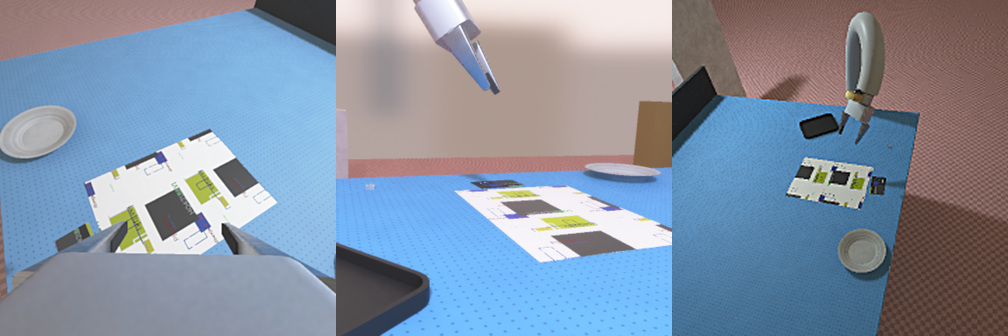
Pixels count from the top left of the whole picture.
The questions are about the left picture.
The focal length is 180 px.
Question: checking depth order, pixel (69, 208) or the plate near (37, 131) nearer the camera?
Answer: pixel (69, 208)

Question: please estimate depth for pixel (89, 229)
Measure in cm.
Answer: 30.1

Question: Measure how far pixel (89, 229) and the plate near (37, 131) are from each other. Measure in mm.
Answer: 267

